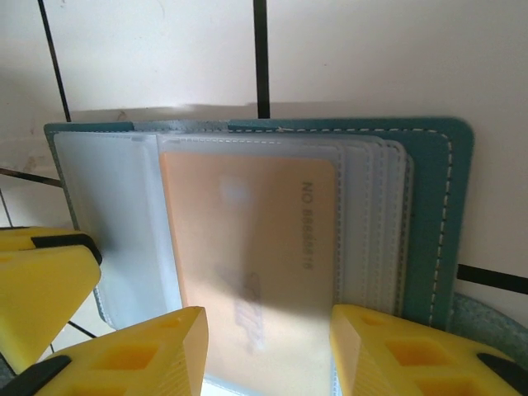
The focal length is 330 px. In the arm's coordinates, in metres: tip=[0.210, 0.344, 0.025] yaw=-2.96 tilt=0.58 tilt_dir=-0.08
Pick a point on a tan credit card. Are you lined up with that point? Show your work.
Tan credit card: at (252, 219)
Spot straight below the gripper: (279, 312)
Offset right in the picture ≈ -0.008 m
Offset up in the picture ≈ 0.029 m
Picture right, in the arm's axes = (cos(yaw), sin(yaw)) = (cos(-2.96), sin(-2.96)) = (-0.984, -0.181)
Picture up, in the arm's axes = (-sin(yaw), cos(yaw)) = (0.181, -0.984)
Move = offset right * picture right + offset up * picture up = -0.008 * (-0.984, -0.181) + 0.029 * (0.181, -0.984) = (0.013, -0.027) m
Goal = tip + move = (0.210, 0.344) + (0.013, -0.027) = (0.223, 0.317) m
Length of the move = sqrt(0.013^2 + (-0.027)^2) = 0.030 m
Lined up (within 0.02 m)? 0.030 >= 0.02, so no
